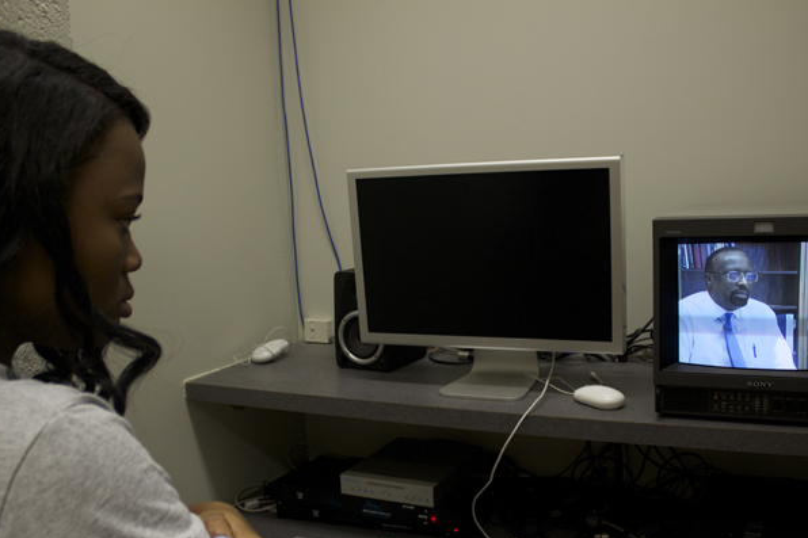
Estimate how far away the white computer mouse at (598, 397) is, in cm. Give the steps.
Opposite edges: (573, 392), (624, 402)
Real size ≈ 10.0 cm
Size in the image = √((624 − 573)² + (402 − 392)²) = 52 px
Focal length ≈ 710 px
Depth = focal length × real size / size in the image = 710 × 10.0 / 52 = 136.5 cm
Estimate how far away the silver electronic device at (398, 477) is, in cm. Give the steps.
Opposite edges: (342, 472), (455, 486)
Real size ≈ 26.7 cm
Size in the image = √((455 − 342)² + (486 − 472)²) = 114 px
Depth = focal length × real size / size in the image = 710 × 26.7 / 114 = 166.3 cm
